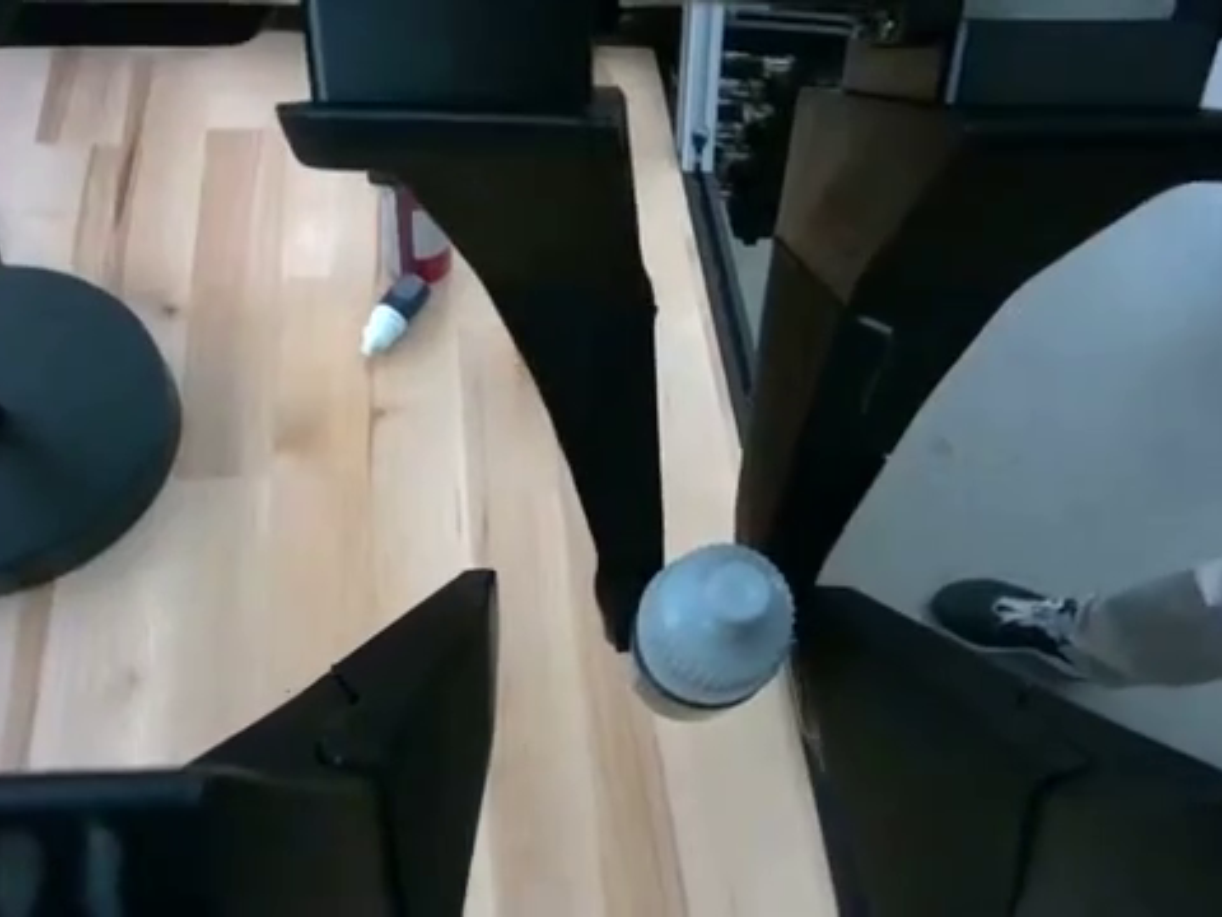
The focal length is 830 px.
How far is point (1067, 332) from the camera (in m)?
1.656
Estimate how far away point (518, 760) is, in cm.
34.7
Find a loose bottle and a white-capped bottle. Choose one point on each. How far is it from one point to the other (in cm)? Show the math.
Loose bottle: pixel (403, 281), depth ≈ 41.9 cm
White-capped bottle: pixel (714, 625), depth ≈ 8.5 cm
Gap across the image ≈ 15.2 cm
Depth gap = 41.9 - 8.5 = 33.4 cm
Total distance = √(gap across the image² + depth gap²) = √(15.2² + 33.4²) = 36.7 cm
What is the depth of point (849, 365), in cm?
8.6
